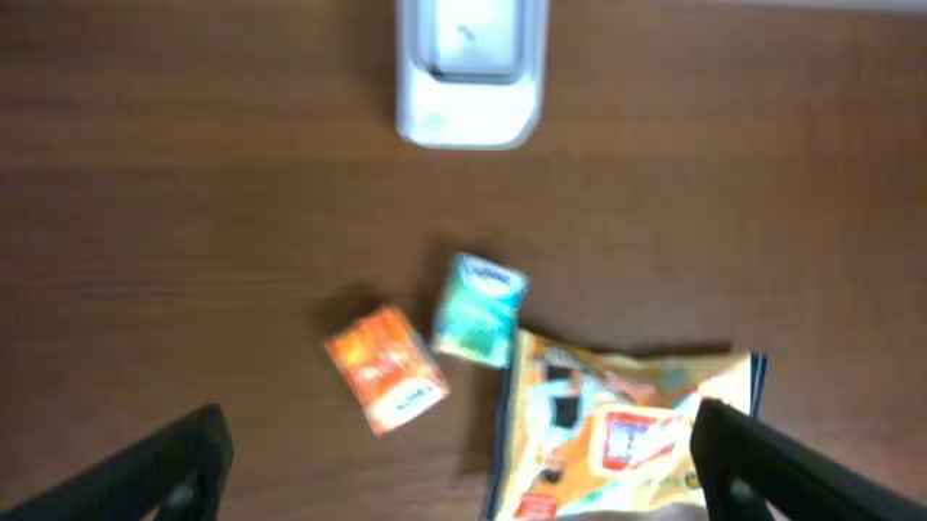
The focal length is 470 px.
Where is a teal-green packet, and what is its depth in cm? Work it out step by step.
Position in the image: (487, 288)
Opposite edges: (467, 358), (493, 263)
Size in pixels = √((493 − 467)² + (358 − 263)²) = 98 px
True size ≈ 7.0 cm
Depth = focal length × true size ÷ size in pixels = 470 × 7.0 ÷ 98 = 33.6 cm
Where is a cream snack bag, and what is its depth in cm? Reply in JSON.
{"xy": [597, 410], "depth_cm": 32.4}
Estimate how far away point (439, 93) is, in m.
0.30
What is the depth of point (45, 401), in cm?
30.7
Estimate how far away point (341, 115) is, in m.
0.35
